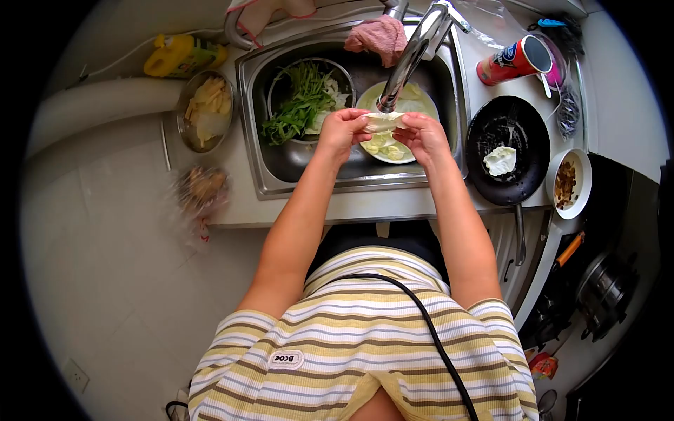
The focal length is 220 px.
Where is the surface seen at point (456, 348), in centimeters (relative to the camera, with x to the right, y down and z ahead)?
(10.9, 13.4, 16.3)

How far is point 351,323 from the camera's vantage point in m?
0.211

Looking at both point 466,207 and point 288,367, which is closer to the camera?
point 288,367

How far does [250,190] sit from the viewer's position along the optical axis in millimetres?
583

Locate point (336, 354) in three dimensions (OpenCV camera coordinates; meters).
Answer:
(-0.010, 0.138, 0.180)

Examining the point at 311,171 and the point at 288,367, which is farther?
the point at 311,171

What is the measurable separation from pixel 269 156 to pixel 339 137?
0.327 m

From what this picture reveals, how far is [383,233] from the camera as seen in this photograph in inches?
31.35

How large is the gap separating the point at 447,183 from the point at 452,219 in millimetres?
59

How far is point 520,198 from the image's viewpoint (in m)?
0.422

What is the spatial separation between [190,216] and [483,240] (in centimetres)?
65.6

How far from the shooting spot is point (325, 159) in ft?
1.139

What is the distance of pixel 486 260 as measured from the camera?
0.283m

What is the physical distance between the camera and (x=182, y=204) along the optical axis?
1.515 feet

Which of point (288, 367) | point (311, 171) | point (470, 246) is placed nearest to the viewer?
point (288, 367)

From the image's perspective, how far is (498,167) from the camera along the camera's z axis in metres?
0.422

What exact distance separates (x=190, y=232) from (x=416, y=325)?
586mm

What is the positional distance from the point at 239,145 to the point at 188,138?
7.22 inches

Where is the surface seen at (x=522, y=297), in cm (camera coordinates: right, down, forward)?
(69.3, 32.9, 58.9)

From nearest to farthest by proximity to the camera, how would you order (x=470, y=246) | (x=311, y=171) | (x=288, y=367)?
(x=288, y=367) → (x=470, y=246) → (x=311, y=171)

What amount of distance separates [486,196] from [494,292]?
288mm

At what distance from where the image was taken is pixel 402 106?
505 mm

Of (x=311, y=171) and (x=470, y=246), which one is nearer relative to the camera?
(x=470, y=246)
